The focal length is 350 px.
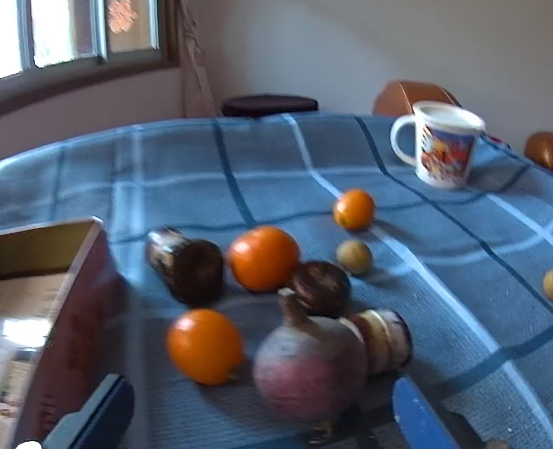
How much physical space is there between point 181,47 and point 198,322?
2.440m

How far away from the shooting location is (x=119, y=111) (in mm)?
1669

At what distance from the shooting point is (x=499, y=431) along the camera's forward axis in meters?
0.129

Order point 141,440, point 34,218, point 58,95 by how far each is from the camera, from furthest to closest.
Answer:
point 58,95 > point 34,218 > point 141,440

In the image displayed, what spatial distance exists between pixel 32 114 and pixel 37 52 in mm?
314

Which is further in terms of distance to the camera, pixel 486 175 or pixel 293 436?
pixel 486 175

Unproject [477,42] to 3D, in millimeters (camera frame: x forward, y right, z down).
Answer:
(1944, 1429, -1375)

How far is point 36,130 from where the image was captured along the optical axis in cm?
113.5

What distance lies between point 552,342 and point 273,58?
8.292 ft

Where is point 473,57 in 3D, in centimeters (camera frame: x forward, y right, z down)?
(200.6, 140.6, -126.9)

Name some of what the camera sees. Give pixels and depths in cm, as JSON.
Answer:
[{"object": "reddish pomegranate", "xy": [310, 370], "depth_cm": 12.9}, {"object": "dark cut fruit", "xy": [191, 265], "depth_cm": 20.8}, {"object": "orange", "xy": [205, 344], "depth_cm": 15.6}]

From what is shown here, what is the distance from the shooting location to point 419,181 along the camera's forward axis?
1.450 feet

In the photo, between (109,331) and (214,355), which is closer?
(214,355)

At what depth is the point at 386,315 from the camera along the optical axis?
167 millimetres

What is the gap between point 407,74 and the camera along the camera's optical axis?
219.4cm

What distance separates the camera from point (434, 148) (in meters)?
0.405

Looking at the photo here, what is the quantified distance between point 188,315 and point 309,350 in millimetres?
68

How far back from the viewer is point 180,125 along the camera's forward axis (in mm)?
433
